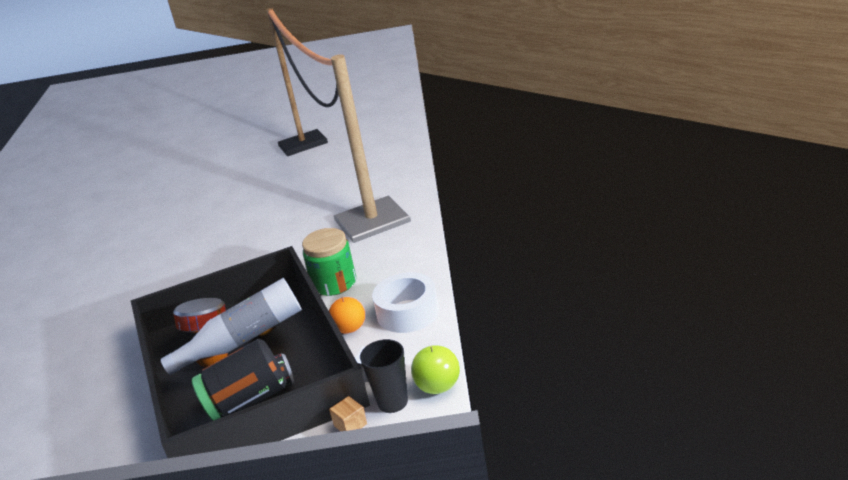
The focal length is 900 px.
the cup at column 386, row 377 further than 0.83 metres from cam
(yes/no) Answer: yes
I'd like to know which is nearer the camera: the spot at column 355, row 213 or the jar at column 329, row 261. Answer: jar at column 329, row 261
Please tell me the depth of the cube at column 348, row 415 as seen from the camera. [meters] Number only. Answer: 1.31
